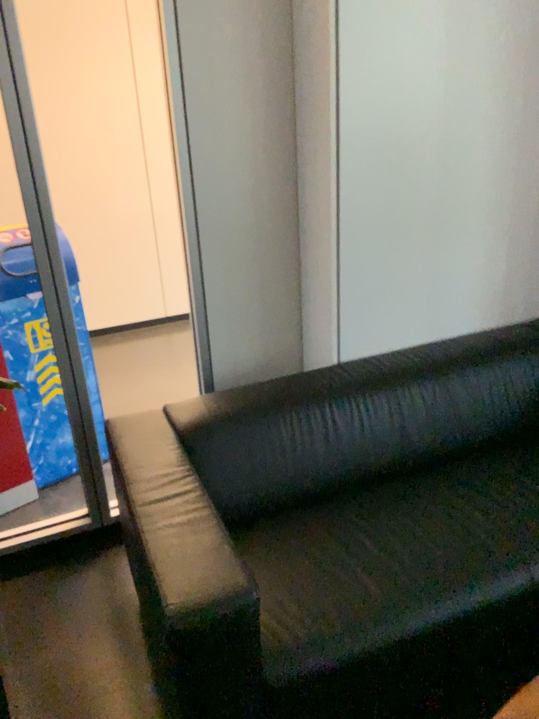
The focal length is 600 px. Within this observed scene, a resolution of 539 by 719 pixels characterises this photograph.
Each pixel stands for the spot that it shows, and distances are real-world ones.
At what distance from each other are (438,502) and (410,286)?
751 millimetres

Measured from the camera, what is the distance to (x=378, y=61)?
177cm

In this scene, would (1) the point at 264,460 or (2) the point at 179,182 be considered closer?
(1) the point at 264,460

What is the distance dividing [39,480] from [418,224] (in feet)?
6.05

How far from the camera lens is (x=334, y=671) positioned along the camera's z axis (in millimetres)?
1316

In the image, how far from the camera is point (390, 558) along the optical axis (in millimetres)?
1531

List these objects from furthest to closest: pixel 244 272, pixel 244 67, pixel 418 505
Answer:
1. pixel 244 272
2. pixel 244 67
3. pixel 418 505

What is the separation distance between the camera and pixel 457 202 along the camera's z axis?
206cm

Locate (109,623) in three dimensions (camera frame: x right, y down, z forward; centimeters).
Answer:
(-50, 86, 191)

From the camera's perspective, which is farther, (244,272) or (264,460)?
(244,272)

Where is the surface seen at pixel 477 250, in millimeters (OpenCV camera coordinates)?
(752, -366, 2166)

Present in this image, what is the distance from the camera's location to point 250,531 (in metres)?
1.69

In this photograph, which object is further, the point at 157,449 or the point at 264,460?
the point at 264,460

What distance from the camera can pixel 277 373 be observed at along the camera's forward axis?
231 cm

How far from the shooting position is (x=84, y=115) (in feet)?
12.3

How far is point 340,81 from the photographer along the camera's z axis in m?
1.76

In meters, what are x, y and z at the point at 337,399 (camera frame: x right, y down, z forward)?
(0.21, 0.15, 1.88)

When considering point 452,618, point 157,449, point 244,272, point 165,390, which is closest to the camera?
point 452,618

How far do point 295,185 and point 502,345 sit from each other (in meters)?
0.96

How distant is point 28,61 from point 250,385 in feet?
8.53

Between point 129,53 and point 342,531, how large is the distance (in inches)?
130

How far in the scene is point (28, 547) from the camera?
2170 mm

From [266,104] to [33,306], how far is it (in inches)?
46.6
